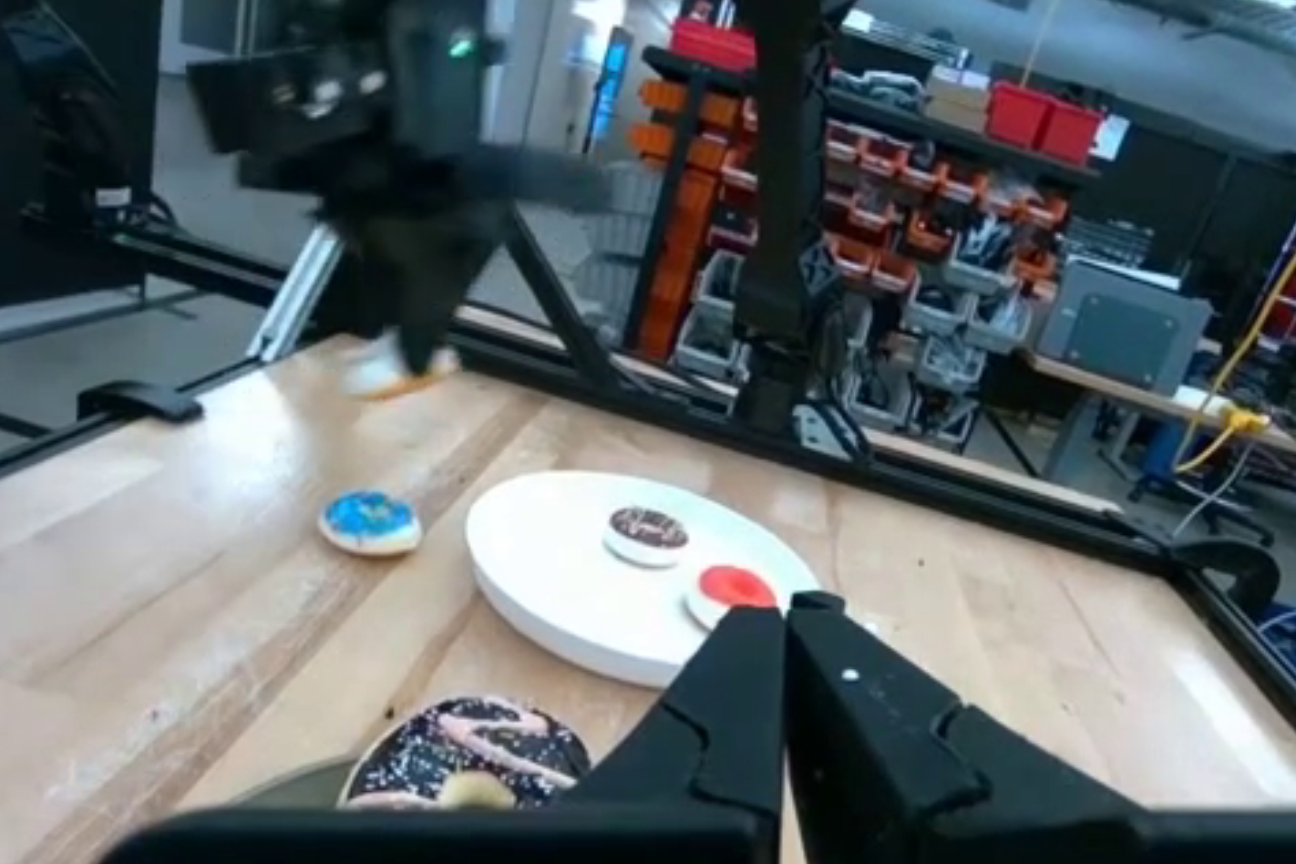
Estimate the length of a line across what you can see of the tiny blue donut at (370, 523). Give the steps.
Physical size ≈ 4.6 cm
Opposite edges: (321, 522), (416, 522)
Size in the image = 416 - 321 = 95 px
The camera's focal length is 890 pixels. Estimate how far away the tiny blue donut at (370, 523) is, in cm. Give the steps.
Distance from the camera = focal length * physical size / size in the image = 890 * 4.6 / 95 = 43.1 cm
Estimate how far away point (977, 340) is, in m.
2.073
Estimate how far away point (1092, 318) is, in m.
2.085
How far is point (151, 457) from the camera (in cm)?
45.8
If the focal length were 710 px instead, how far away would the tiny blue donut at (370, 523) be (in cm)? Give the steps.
Distance from the camera = focal length * physical size / size in the image = 710 * 4.6 / 95 = 34.4 cm
